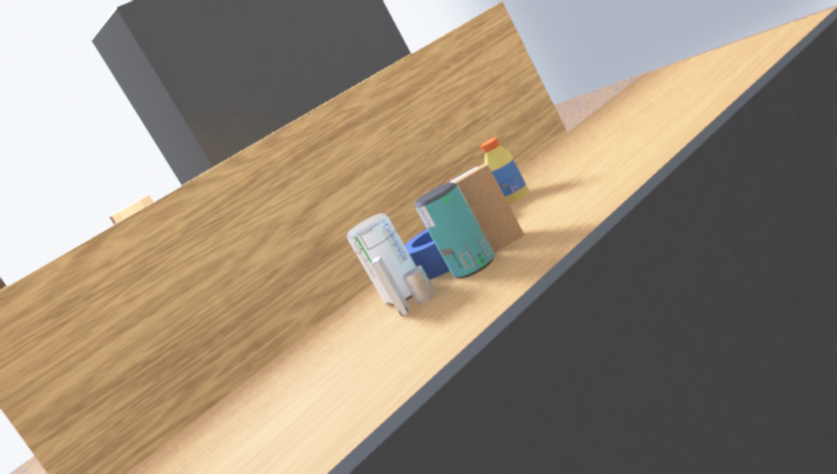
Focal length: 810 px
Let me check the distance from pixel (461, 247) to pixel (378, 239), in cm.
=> About 12.2cm
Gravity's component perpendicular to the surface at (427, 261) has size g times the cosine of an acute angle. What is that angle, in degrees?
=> About 90 degrees
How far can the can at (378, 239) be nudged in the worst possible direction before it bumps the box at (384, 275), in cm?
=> About 3.3cm
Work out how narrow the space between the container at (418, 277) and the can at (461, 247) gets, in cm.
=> About 3.4cm
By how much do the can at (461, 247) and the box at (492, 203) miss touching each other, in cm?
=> About 0.5cm
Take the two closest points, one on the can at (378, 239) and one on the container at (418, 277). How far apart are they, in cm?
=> About 2.8cm
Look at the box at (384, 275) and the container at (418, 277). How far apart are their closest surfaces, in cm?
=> About 1.1cm
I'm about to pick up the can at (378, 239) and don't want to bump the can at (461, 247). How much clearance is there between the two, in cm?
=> About 5.3cm
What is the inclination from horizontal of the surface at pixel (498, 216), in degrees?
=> About 90 degrees
